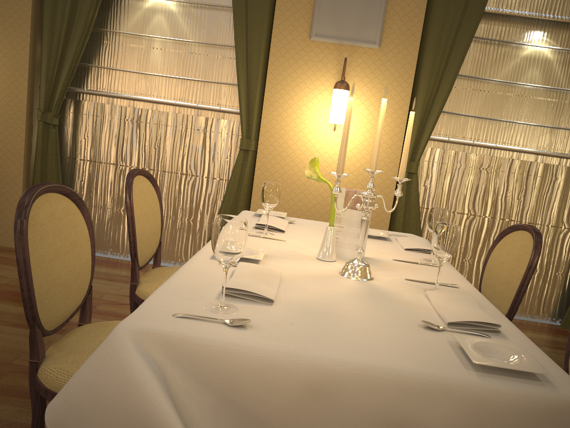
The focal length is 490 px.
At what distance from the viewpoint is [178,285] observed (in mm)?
1342

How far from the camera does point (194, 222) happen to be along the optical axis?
4.09 meters

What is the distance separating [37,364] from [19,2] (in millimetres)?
3347

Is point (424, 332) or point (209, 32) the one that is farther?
point (209, 32)

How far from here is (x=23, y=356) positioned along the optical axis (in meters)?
2.35

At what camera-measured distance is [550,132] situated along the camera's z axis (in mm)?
3845

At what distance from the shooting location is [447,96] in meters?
3.69

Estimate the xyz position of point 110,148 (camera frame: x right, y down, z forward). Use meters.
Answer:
(-1.43, -0.54, 4.05)

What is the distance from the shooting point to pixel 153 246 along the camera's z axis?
7.79 ft

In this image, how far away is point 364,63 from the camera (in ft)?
11.9

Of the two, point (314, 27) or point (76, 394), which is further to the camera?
point (314, 27)

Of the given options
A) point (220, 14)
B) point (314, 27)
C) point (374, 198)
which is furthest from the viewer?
point (220, 14)

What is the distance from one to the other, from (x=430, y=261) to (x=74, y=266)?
1374mm

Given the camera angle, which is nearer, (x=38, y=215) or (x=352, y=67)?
(x=38, y=215)

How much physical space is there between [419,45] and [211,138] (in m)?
1.73

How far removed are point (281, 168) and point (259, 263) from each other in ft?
7.16

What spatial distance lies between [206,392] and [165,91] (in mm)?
3345

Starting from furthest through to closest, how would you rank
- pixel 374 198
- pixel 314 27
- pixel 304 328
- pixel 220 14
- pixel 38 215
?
pixel 220 14, pixel 314 27, pixel 374 198, pixel 38 215, pixel 304 328

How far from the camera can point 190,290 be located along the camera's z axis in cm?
131

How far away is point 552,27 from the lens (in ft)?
12.2

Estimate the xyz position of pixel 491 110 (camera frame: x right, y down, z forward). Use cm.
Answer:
(161, -81, 385)

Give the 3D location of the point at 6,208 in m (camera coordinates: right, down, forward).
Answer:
(-2.25, -0.04, 3.99)

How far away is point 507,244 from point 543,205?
1950 millimetres
